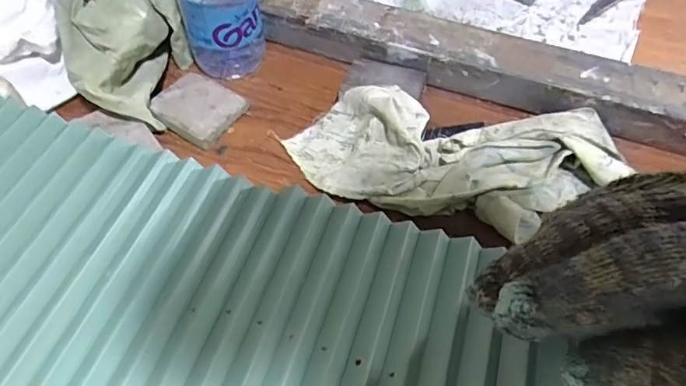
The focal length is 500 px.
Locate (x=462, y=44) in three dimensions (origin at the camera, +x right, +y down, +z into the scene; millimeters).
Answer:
(110, -136, 461)

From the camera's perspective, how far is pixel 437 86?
0.48 metres

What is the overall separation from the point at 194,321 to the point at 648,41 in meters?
0.51

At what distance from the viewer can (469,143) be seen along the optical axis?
15.99 inches

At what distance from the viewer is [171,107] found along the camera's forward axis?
43.4cm

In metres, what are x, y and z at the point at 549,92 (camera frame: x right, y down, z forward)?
(0.178, -0.086, 0.433)

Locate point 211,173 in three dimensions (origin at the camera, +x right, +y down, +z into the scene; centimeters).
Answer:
(-7.1, -1.0, 27.1)

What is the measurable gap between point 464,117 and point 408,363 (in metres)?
0.30

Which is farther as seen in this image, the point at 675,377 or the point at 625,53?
the point at 625,53

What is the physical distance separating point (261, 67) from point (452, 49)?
18.5 cm

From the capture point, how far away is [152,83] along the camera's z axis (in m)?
0.44

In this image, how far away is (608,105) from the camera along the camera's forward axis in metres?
0.42

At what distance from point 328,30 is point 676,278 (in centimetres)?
40.0

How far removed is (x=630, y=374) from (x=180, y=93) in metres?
0.40

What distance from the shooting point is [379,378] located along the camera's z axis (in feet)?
0.68

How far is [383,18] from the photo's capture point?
48.7 centimetres

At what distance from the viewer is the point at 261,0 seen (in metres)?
0.50

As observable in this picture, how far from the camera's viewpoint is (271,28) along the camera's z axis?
0.50 meters

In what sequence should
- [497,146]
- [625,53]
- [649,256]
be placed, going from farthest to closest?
[625,53] > [497,146] > [649,256]

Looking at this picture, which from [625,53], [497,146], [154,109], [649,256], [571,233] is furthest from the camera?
[625,53]

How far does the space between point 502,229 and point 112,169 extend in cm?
26.6

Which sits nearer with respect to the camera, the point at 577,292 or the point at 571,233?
the point at 577,292

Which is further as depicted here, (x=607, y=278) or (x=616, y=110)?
(x=616, y=110)
